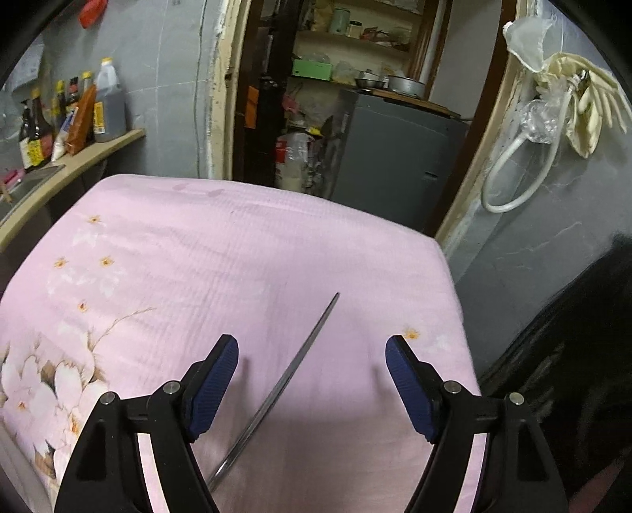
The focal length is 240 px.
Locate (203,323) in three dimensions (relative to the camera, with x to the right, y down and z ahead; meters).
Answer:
(-0.073, 0.032, 0.150)

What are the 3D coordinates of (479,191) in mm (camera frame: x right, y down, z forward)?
(458, -232, 523)

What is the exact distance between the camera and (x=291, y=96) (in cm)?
138.7

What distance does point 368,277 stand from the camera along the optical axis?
209mm

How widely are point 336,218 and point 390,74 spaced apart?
171.0 centimetres

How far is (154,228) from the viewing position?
19.3cm

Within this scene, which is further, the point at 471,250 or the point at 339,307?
the point at 471,250

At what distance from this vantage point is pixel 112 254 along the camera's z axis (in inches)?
6.52

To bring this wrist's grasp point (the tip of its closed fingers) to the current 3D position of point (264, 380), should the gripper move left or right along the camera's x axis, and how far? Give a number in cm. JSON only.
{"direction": "left", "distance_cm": 2.8}

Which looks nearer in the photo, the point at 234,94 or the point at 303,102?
the point at 234,94

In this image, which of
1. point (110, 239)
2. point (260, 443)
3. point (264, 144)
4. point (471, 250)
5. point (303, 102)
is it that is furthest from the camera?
point (303, 102)

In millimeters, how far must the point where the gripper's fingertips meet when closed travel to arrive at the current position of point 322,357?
30

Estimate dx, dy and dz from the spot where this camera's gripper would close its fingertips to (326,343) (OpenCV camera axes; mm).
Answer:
(10, 11, 30)

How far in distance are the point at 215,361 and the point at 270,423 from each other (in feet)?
0.186

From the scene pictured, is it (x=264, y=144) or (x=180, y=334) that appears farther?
(x=264, y=144)

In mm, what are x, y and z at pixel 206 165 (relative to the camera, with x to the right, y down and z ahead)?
(-282, -293, 560)

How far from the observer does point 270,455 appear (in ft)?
0.342

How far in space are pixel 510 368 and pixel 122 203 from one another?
0.812 m

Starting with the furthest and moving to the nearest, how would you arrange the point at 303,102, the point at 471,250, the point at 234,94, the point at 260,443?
the point at 303,102, the point at 471,250, the point at 234,94, the point at 260,443

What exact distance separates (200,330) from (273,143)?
1332mm

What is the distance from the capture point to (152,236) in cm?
18.8

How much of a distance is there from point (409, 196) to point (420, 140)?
0.850 feet

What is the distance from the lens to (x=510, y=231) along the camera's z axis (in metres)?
0.509

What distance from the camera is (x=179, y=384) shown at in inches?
2.84

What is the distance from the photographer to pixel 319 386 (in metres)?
0.138

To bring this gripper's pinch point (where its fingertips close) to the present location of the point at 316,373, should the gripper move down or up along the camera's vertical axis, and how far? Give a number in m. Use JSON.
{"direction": "down", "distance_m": 0.026}

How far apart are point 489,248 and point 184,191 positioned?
30.58 inches
